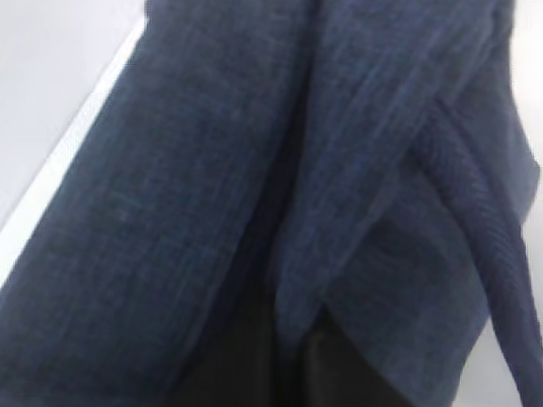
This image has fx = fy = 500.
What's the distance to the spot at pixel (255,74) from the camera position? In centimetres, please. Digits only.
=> 12
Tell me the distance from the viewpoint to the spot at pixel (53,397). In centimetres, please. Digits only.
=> 10
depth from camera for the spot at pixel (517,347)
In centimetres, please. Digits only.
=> 13
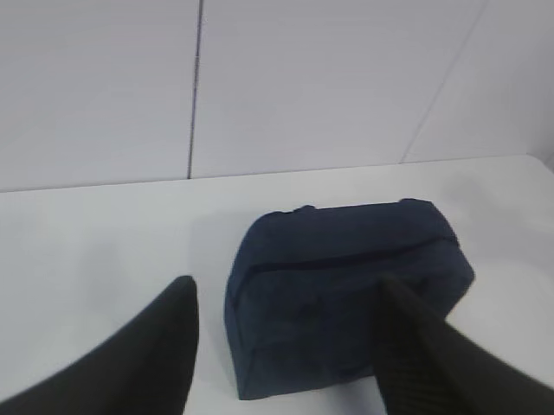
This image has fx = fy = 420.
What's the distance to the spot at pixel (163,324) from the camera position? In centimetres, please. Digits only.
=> 9
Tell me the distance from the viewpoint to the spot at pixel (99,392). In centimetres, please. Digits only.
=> 7
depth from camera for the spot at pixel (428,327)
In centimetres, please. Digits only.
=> 9
